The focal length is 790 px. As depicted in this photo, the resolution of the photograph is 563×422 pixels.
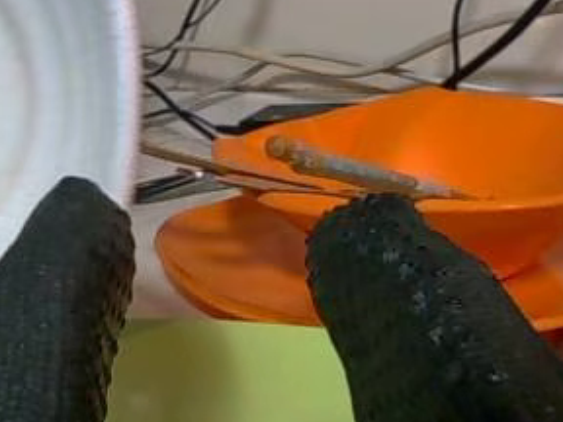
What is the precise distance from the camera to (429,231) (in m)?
0.088

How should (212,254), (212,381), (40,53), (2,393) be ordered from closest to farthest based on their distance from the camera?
(2,393) → (40,53) → (212,381) → (212,254)

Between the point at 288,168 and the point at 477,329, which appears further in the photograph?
the point at 288,168

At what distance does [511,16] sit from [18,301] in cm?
48.1

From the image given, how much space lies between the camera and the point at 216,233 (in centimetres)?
42.7

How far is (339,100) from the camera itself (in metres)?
0.607

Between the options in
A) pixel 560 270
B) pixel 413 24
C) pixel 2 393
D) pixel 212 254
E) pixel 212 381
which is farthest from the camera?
pixel 413 24

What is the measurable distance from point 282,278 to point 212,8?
14.31 inches

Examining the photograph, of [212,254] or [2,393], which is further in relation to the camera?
[212,254]

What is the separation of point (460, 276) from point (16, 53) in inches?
4.45

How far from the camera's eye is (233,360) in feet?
0.969

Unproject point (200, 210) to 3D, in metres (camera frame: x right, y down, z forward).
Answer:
(-0.048, -0.001, 0.448)

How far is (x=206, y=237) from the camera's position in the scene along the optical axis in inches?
16.68

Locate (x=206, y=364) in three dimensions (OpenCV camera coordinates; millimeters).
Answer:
(-29, 57, 297)

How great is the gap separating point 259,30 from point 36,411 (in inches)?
24.08

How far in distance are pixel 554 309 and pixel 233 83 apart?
1.347 feet

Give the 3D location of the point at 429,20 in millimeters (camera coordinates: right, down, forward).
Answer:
(101, -134, 558)

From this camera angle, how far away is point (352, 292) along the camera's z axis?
0.088m

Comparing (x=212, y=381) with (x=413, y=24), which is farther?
(x=413, y=24)

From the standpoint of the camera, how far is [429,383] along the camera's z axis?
71mm

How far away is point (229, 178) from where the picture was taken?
0.347 meters

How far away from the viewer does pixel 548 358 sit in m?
0.069

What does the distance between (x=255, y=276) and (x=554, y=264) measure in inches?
5.19
